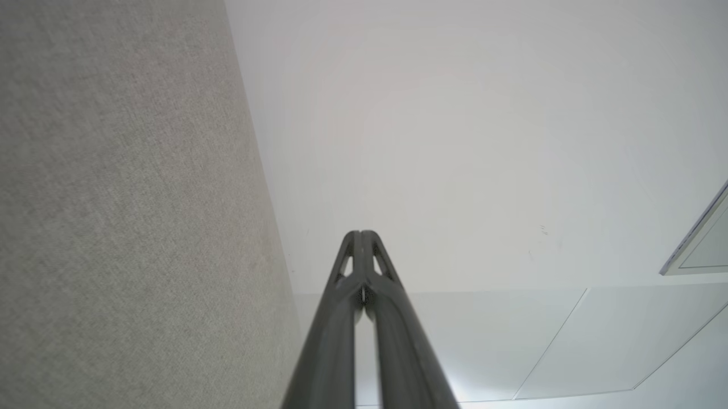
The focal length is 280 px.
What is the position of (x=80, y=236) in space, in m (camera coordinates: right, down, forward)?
(-0.140, 0.021, 0.132)

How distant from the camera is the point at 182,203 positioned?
20.4 centimetres

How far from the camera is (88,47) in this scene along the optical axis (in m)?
0.14

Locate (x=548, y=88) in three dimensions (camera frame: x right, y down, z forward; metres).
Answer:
(0.323, -0.185, 0.477)

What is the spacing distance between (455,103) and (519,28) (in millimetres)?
146

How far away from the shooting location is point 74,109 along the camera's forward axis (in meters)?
0.13

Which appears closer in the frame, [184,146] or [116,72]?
[116,72]

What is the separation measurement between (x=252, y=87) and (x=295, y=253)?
0.40 meters

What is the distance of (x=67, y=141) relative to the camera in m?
0.13

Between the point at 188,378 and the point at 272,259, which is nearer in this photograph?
the point at 188,378

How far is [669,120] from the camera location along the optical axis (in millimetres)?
495

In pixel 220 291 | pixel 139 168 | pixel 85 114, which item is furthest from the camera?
pixel 220 291

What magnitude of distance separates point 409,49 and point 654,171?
0.56 m

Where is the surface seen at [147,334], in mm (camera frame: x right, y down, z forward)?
(-136, 89, 170)

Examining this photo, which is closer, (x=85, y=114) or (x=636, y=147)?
(x=85, y=114)

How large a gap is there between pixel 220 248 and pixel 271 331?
0.17m

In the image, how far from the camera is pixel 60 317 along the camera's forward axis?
0.12m

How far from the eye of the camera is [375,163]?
1.867 feet

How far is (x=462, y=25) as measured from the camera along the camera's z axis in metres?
0.43

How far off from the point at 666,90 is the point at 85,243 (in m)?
0.79

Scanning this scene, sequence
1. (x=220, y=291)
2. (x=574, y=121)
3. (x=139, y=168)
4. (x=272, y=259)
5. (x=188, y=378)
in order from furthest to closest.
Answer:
1. (x=574, y=121)
2. (x=272, y=259)
3. (x=220, y=291)
4. (x=188, y=378)
5. (x=139, y=168)

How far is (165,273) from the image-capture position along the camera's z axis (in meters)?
0.18

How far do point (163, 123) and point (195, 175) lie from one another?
1.83 inches
